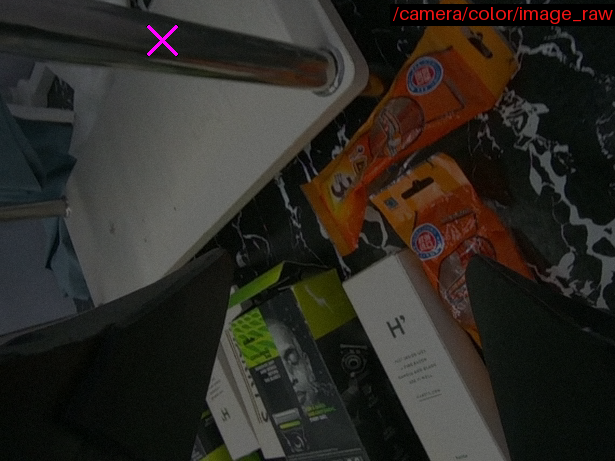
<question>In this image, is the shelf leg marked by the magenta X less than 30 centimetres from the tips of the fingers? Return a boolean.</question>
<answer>true</answer>
